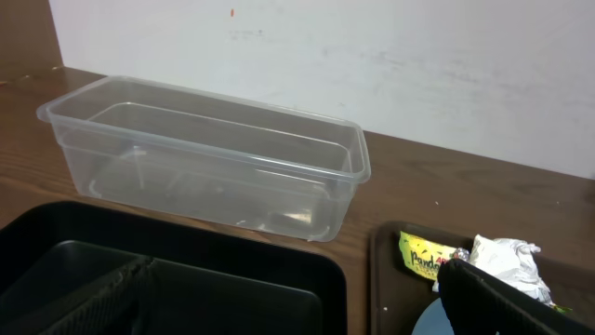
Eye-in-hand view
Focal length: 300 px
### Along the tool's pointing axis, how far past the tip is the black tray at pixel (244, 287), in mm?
~123 mm

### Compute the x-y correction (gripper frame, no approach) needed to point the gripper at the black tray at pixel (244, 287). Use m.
left: 0.048 m; down: 0.140 m

